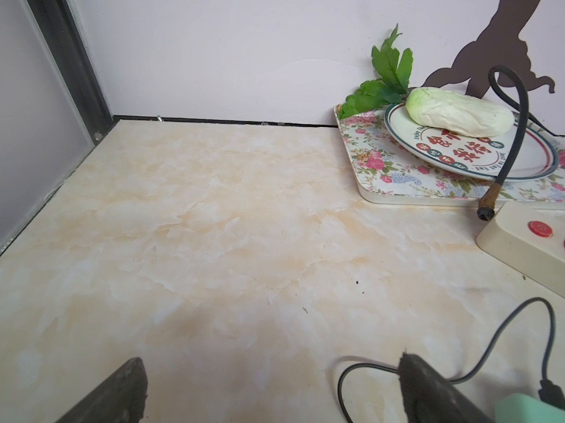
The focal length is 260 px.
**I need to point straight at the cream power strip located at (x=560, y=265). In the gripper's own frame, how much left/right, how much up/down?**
right 22.8 centimetres; down 3.0 centimetres

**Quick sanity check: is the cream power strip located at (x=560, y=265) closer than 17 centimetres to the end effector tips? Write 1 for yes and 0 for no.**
0

